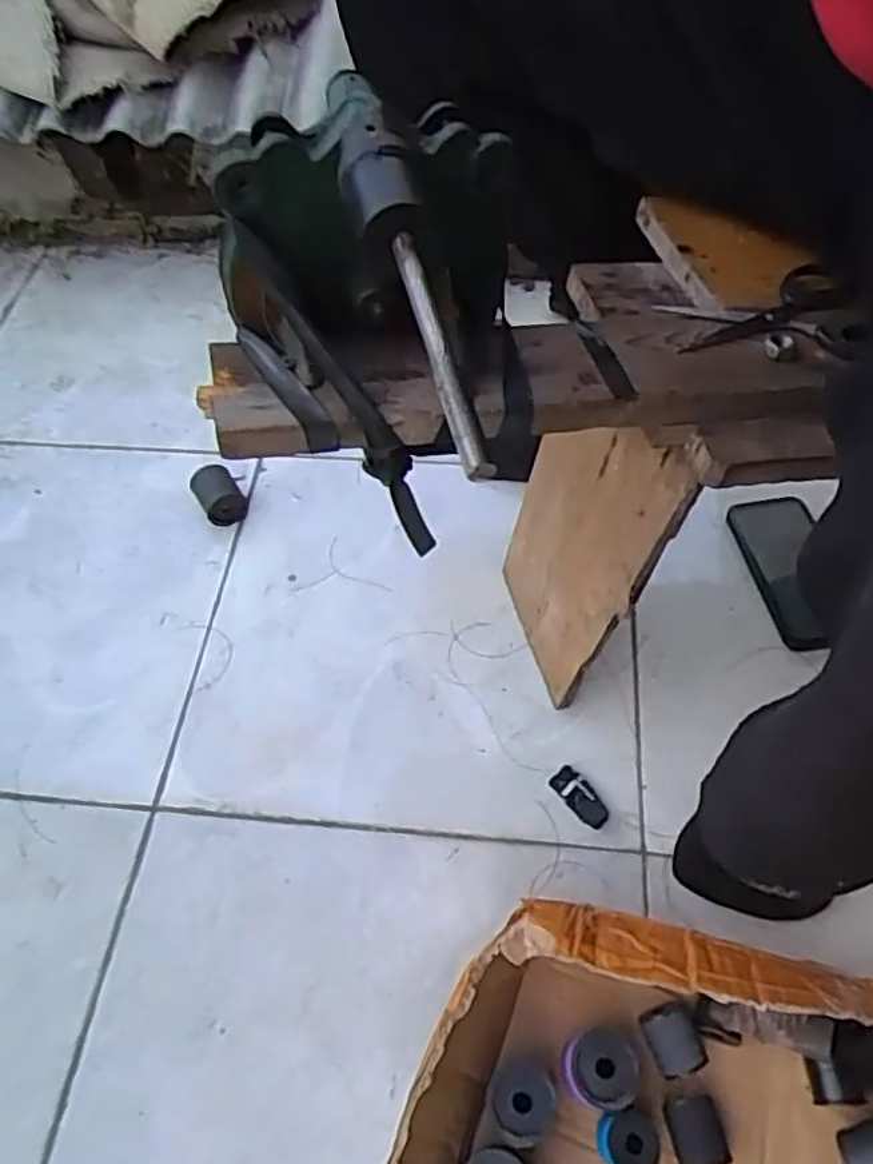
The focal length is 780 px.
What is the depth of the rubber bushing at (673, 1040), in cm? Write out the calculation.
Endpoints: (658, 1005), (689, 1075)
Actual span ≈ 5.1 cm
Span in the image = √((689 − 658)² + (1075 − 1005)²) = 77 px
Depth = focal length × actual span ÷ span in the image = 780 × 5.1 ÷ 77 = 51.7 cm
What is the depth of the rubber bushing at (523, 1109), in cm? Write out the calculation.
Endpoints: (523, 1059), (523, 1148)
Actual span ≈ 5.7 cm
Span in the image = 1148 − 1059 = 89 px
Depth = focal length × actual span ÷ span in the image = 780 × 5.7 ÷ 89 = 50.0 cm
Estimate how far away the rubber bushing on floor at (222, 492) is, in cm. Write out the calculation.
Endpoints: (202, 466), (237, 523)
Actual span ≈ 7.0 cm
Span in the image = √((237 − 202)² + (523 − 466)²) = 67 px
Depth = focal length × actual span ÷ span in the image = 780 × 7.0 ÷ 67 = 81.5 cm
